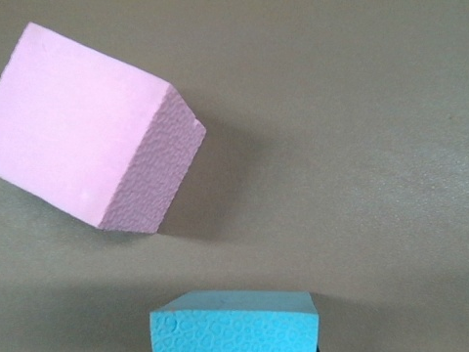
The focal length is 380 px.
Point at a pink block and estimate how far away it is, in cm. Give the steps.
Location: (77, 126)
Edges: (52, 204), (124, 62)
Size in the image = sqrt((124 - 52)^2 + (204 - 62)^2) = 159 px
Physical size: about 5.8 cm
Distance = focal length * physical size / size in the image = 380 * 5.8 / 159 = 13.9 cm
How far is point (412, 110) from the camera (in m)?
0.187
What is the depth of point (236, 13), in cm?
19.9
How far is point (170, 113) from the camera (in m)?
0.148
